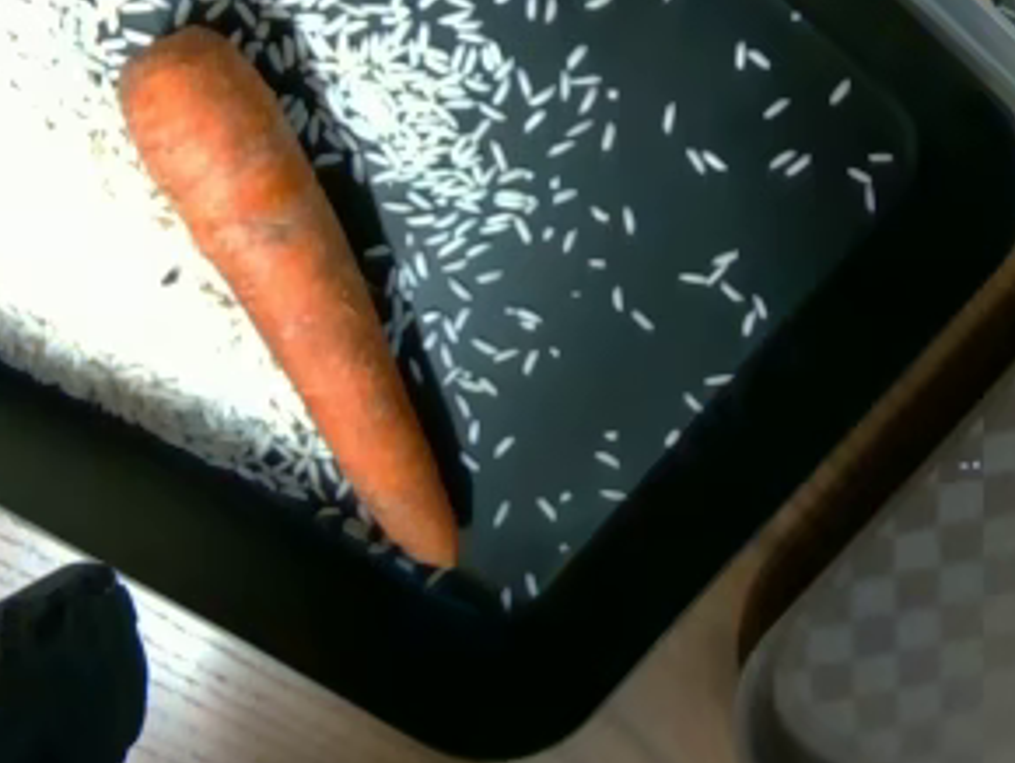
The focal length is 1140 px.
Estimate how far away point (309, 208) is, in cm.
23.1
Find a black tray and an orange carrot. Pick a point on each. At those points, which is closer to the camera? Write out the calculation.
Black tray: at (488, 677), depth ≈ 28.3 cm
Orange carrot: at (208, 127), depth ≈ 21.8 cm
Comparison: 21.8 < 28.3
Closer to the camera: orange carrot
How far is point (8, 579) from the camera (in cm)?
27.4
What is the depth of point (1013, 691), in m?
0.33
